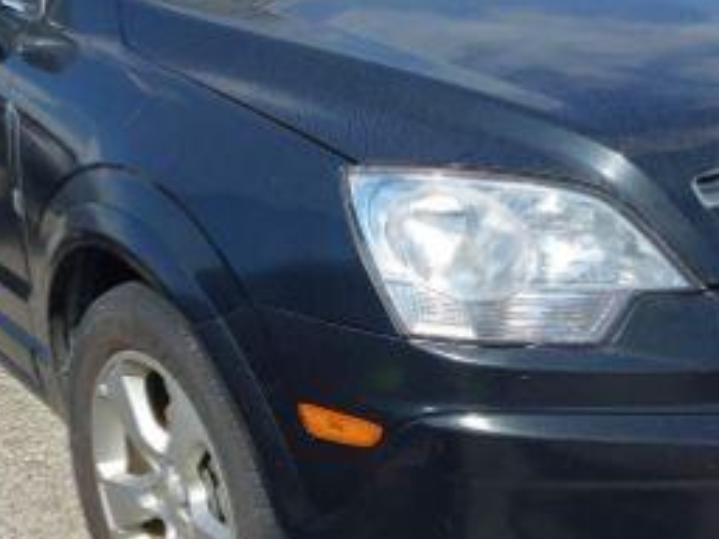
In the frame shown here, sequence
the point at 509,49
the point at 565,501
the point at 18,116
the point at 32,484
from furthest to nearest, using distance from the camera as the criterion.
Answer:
the point at 32,484 → the point at 18,116 → the point at 509,49 → the point at 565,501

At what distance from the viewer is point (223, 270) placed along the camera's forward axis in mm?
2385

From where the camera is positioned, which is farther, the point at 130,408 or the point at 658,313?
the point at 130,408

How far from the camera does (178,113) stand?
2.58 metres

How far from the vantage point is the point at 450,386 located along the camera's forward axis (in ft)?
7.04

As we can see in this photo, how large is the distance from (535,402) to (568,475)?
4.5 inches

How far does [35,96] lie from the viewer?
9.80ft

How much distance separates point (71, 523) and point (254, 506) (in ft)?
4.16

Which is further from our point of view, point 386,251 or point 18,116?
point 18,116

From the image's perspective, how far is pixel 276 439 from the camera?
234 centimetres

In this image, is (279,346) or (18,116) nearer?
(279,346)

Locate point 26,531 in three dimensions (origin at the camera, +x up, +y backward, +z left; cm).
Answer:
(-62, -351, 79)

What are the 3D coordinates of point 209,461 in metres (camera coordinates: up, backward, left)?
(-0.34, -2.61, 0.26)

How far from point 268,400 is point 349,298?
0.79 ft

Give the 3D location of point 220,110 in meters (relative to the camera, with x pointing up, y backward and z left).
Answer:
(0.27, -2.50, 0.24)

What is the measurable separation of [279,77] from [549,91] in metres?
0.46

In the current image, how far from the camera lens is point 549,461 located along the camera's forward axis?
2135 millimetres

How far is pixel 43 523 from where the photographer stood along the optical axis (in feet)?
11.7

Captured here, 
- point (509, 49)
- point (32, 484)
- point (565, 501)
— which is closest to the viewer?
point (565, 501)

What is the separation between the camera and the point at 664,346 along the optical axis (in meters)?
2.14

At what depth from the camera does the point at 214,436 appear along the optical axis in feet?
8.06

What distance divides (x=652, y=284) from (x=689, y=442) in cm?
23

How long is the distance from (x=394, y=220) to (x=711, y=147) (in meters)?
0.50
